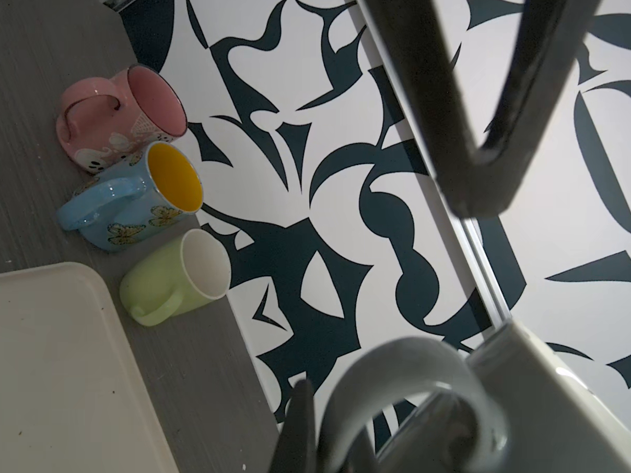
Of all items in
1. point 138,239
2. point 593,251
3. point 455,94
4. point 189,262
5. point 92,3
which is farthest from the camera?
point 92,3

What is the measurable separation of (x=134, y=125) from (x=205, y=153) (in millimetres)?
249

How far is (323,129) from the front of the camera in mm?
599

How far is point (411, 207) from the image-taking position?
569 millimetres

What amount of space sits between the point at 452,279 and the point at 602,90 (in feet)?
1.116

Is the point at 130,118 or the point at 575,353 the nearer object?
the point at 130,118

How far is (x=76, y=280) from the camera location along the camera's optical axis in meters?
0.394

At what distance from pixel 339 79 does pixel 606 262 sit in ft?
1.627

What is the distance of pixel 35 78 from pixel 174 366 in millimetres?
366

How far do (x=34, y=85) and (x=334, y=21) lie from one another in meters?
0.420

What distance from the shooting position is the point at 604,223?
483 millimetres

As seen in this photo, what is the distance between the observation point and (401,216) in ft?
1.888

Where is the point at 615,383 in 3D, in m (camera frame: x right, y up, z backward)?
(0.456, -0.208, -0.500)

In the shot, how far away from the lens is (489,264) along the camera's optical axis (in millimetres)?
537

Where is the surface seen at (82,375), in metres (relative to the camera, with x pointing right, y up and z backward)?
(-0.222, -0.124, -0.366)

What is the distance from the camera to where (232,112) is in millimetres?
639

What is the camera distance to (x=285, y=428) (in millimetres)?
77

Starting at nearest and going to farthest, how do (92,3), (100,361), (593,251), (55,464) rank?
(55,464), (100,361), (593,251), (92,3)

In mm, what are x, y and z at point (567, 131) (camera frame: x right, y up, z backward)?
(377, 148, -487)

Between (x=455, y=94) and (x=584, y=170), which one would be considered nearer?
(x=455, y=94)

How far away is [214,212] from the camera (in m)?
0.662

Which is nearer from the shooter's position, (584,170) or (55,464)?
(55,464)

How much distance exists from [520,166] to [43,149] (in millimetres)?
493
